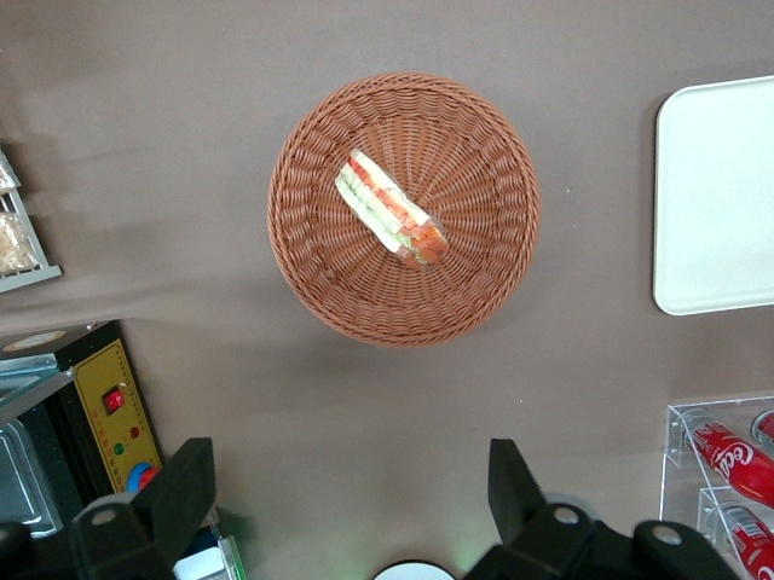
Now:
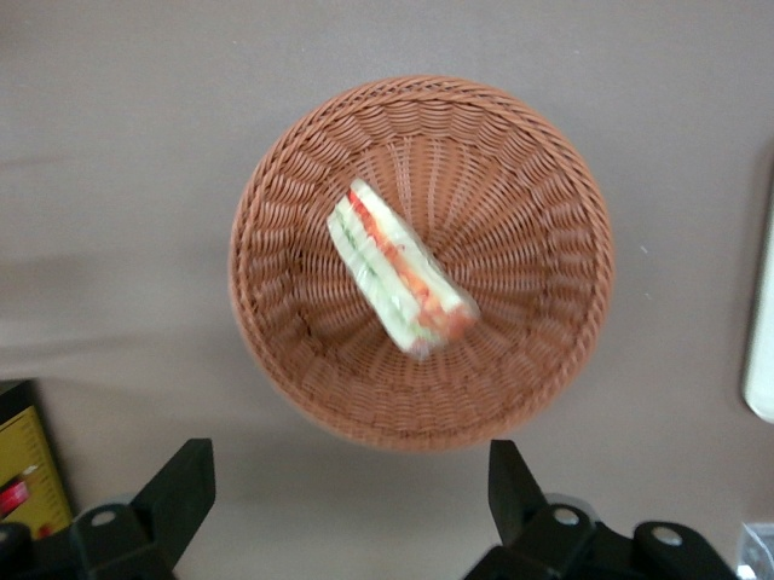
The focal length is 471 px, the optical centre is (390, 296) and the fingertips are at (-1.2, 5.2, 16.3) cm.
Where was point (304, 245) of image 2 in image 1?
[318, 202]
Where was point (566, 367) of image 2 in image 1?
[512, 276]
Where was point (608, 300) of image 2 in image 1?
[539, 224]
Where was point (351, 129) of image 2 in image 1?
[348, 113]
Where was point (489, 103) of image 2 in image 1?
[442, 88]
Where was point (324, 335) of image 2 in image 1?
[337, 269]
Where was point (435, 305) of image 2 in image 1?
[412, 222]
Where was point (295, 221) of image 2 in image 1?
[312, 184]
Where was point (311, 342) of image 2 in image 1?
[327, 275]
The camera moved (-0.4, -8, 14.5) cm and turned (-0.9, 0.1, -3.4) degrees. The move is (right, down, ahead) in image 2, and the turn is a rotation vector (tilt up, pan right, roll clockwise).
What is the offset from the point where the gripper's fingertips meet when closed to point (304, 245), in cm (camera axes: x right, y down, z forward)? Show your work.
Same point in image 1: (318, 202)
Lens distortion: small
Without the rotation = (318, 202) rotated by (0.9, -0.1, 3.4) degrees = (323, 190)
Parallax in y = 190 - 245 = -55 px
Pixels from centre = 190 - 296 = -106 px
Depth = (focal length * move down - pixels from centre * move ahead) / parallax = (471 * (-8) - (-106) * 14.5) / (-55) = (-3768 - (-1537)) / (-55) = -2231 / (-55) = 40.6 cm
Right of the camera = (x - centre x) * depth / focal length = (304 - 390) * 40.6 / 471 = -7.4 cm
Down from the camera = (y - centre y) * depth / focal length = (245 - 296) * 40.6 / 471 = -4.4 cm
From the fingertips = (right, down, depth) - fingertips = (-7.4, -4.4, 40.6) - (-1.2, 5.2, 16.3) = (-6.2, -9.6, 24.3) cm
Is that point where the fingertips would close? no
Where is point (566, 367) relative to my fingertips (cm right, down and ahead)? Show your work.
Same point in image 1: (512, 276)
Lens distortion: small
Without the rotation = (512, 276) rotated by (0.9, -0.1, 3.4) degrees = (512, 276)
Parallax in y = 276 - 367 = -91 px
Pixels from centre = 276 - 296 = -20 px
Depth = (focal length * move down - pixels from centre * move ahead) / parallax = (471 * (-8) - (-20) * 14.5) / (-91) = (-3768 - (-290)) / (-91) = -3478 / (-91) = 38.2 cm
Right of the camera: about 14.4 cm
Down from the camera: about 5.9 cm
From the fingertips = (right, down, depth) - fingertips = (14.4, 5.9, 38.2) - (-1.2, 5.2, 16.3) = (15.6, 0.7, 21.9) cm
Is that point where the fingertips would close? no
